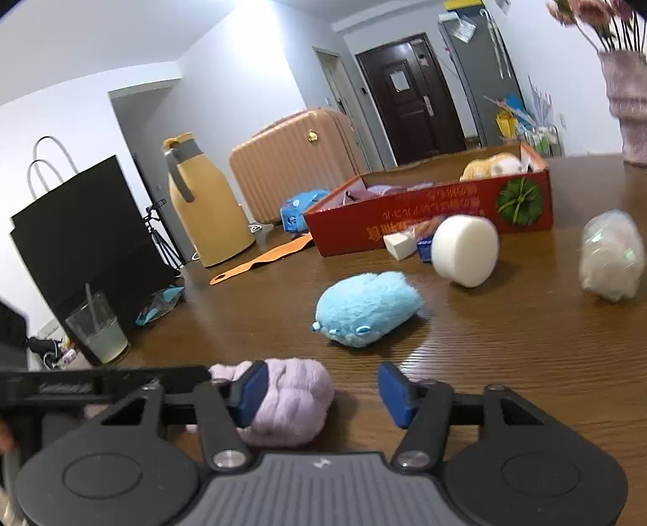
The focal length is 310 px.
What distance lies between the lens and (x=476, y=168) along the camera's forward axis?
0.451 meters

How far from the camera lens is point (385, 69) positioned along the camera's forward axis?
158.06 inches

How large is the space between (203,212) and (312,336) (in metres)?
0.463

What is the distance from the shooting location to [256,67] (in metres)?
2.630

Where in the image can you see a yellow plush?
(488,166)

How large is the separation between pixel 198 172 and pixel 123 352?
39.5 centimetres

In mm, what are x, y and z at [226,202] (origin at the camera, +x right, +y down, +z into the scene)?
(-213, -136, 662)

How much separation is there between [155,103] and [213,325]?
13.780 ft

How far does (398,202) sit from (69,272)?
1.784 feet

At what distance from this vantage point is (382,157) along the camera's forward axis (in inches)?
170.08

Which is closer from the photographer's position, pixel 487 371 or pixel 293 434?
pixel 293 434

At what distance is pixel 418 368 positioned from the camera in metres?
0.196

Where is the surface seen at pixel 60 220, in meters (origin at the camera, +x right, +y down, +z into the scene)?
(-0.466, -0.091, 0.406)

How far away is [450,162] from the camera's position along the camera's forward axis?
0.504 m

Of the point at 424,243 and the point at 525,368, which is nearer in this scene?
the point at 525,368

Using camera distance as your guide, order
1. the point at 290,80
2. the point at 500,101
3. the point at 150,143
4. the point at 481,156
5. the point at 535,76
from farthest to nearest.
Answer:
the point at 150,143, the point at 290,80, the point at 500,101, the point at 535,76, the point at 481,156

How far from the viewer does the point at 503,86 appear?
220.0cm

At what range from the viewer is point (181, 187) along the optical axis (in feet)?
1.908
